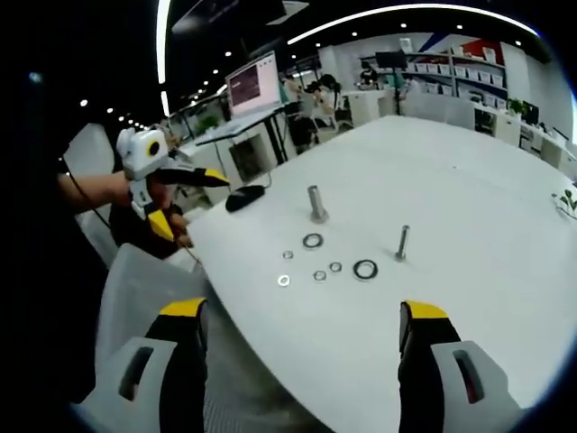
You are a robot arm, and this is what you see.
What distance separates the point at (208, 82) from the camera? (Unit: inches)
133.2in
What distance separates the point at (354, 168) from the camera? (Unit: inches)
19.0in
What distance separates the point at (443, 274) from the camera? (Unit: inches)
7.8in
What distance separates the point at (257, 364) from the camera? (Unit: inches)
7.4in
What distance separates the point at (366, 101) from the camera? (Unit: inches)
93.7in
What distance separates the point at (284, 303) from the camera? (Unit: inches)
9.6in
